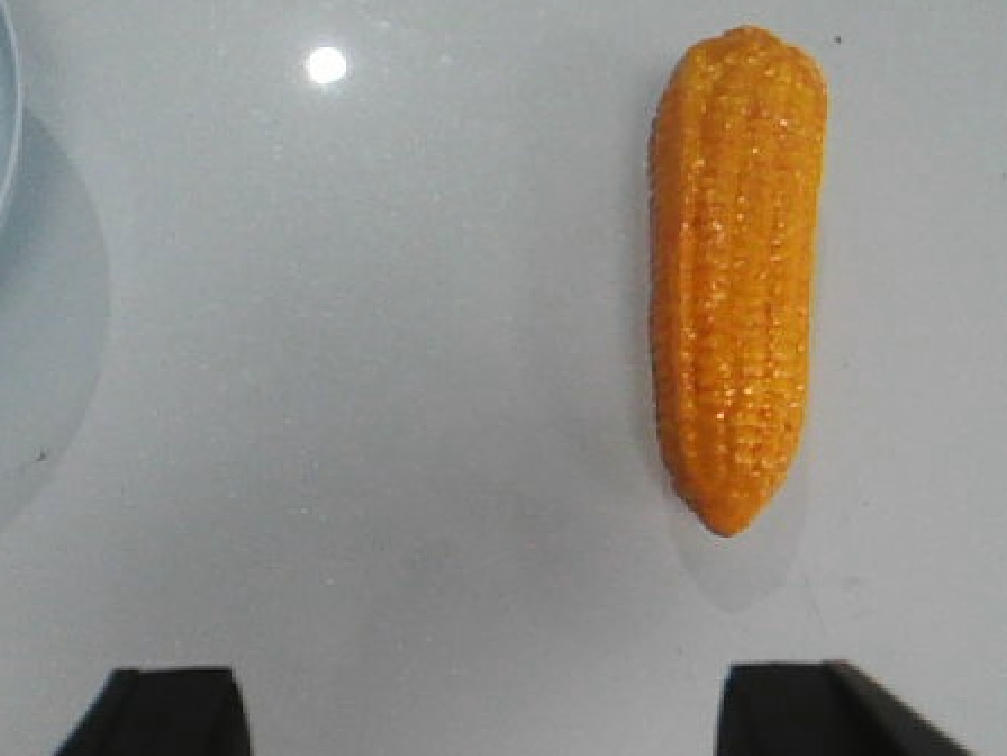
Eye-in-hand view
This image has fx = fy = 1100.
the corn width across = 1.6 inches
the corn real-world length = 5.3 inches
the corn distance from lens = 11.4 inches
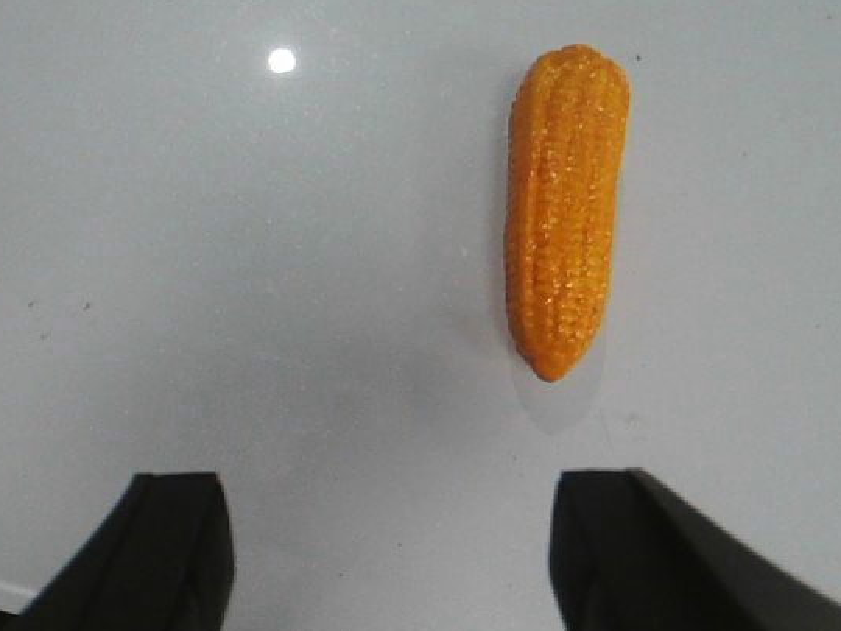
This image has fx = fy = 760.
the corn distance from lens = 11.9 inches
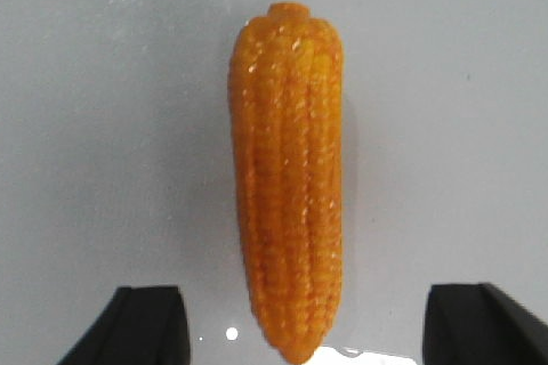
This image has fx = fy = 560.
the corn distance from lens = 8.1 inches
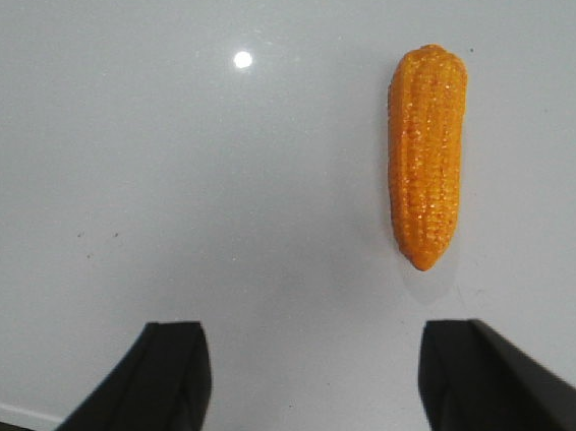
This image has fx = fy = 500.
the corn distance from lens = 11.7 inches
